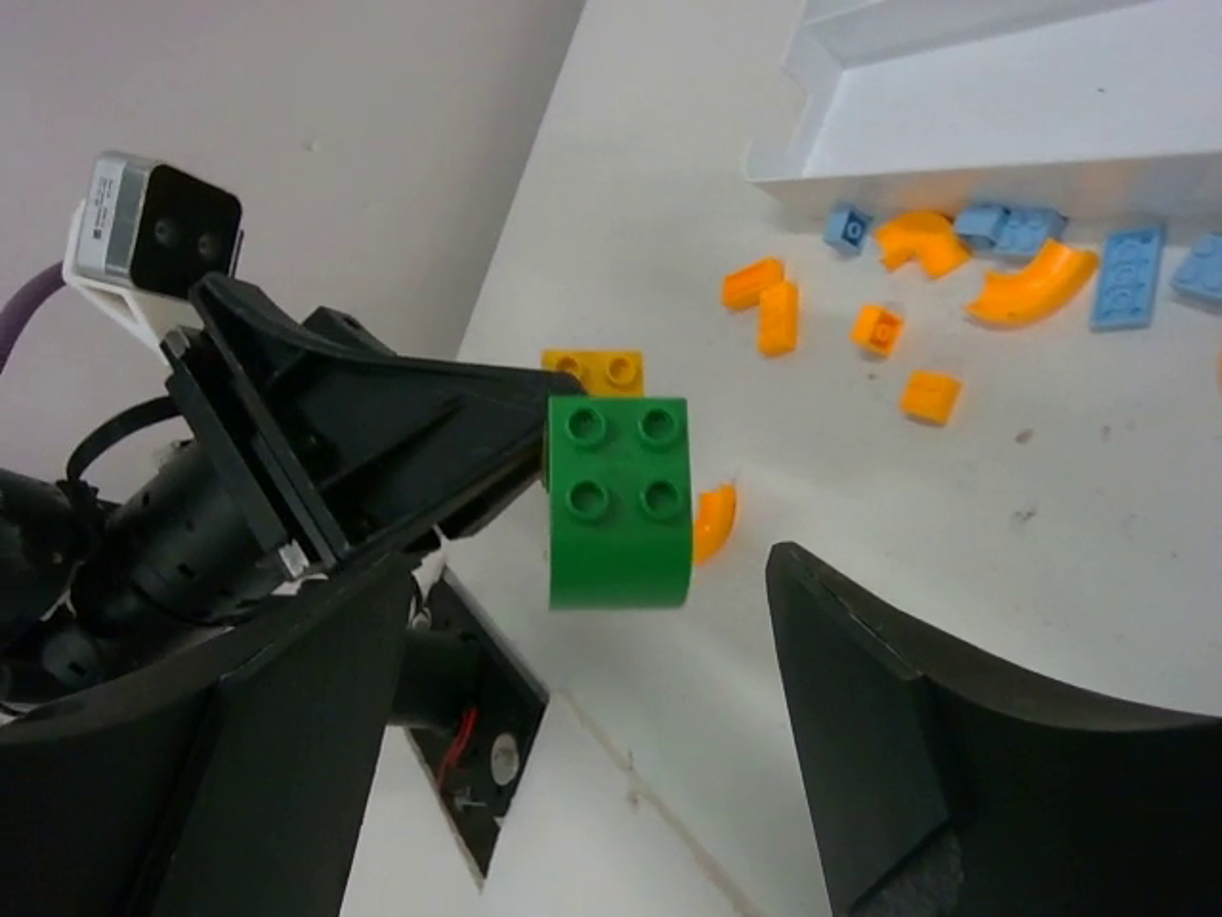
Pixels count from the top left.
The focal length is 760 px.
Edge to edge, the green end brick at (617, 449) spans 3.0 cm.
From the camera's viewpoint, the closer of the small light blue brick at (1127, 287) and the green end brick at (617, 449) is the green end brick.
In real life, the green end brick at (617, 449) is about 4.6 cm long.
The straight-line distance between the small light blue brick at (1127, 287) and the green end brick at (617, 449) is 17.8 cm.
